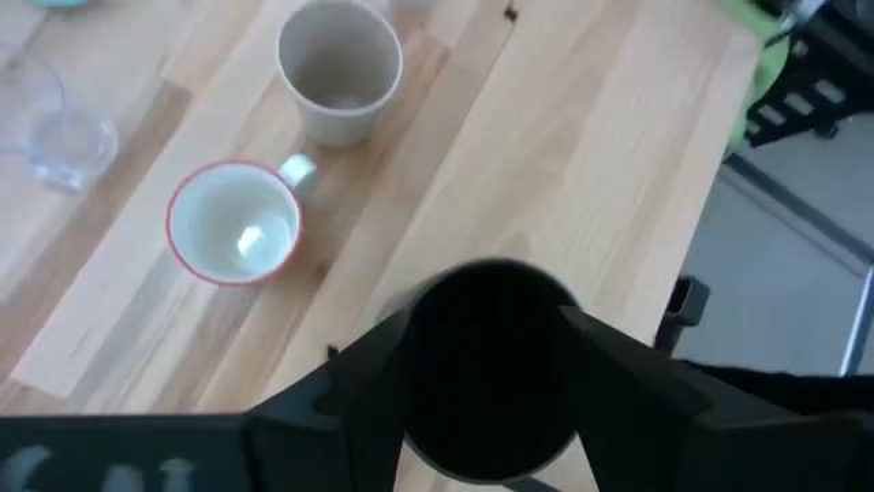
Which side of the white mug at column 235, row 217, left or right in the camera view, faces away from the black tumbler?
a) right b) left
b
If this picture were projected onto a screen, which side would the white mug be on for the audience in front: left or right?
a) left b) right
a
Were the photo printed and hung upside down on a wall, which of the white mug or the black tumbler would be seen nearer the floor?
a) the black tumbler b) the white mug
b
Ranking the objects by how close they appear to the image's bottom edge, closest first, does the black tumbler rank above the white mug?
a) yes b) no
a
